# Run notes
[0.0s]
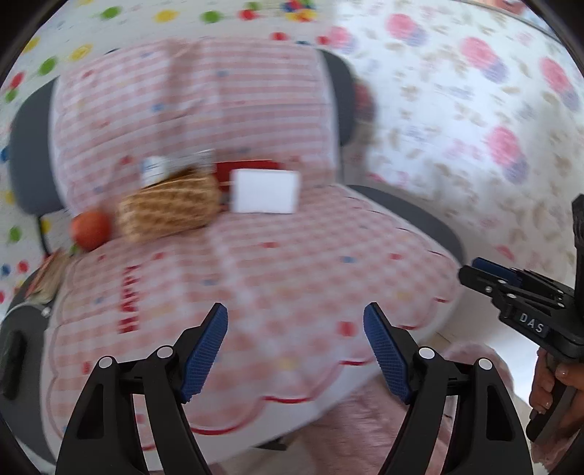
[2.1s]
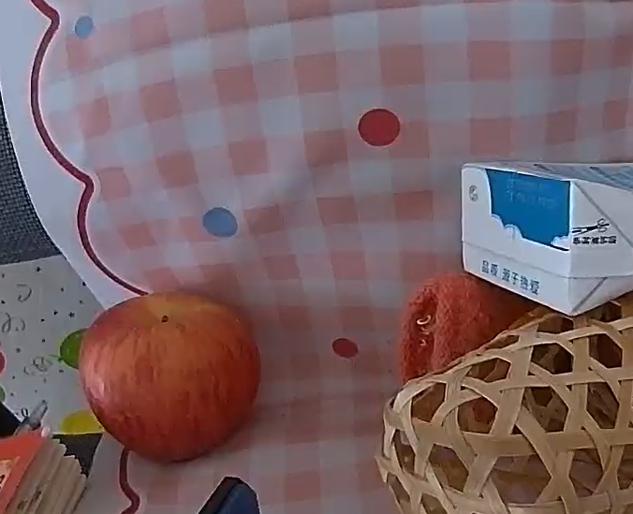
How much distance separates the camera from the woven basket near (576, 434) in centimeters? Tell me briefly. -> Maybe 12.2cm.
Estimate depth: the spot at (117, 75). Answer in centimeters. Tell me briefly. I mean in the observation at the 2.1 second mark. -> Estimated at 21.1cm.
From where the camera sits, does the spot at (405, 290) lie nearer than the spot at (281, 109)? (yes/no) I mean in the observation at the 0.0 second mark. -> yes
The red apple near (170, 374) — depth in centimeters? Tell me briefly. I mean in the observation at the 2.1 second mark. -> I'd estimate 22.3cm.
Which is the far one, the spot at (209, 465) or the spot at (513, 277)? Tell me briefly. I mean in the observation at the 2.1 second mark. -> I'd go with the spot at (209, 465).
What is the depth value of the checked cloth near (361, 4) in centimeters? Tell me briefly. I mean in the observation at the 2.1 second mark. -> About 19.1cm.
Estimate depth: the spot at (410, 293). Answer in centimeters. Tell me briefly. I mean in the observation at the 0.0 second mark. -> Looks like 24.0cm.
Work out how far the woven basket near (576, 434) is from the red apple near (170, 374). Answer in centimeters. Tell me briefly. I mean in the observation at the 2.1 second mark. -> Roughly 15.7cm in a straight line.
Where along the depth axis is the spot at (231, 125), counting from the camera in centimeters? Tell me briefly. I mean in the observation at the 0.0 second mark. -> Estimated at 34.9cm.
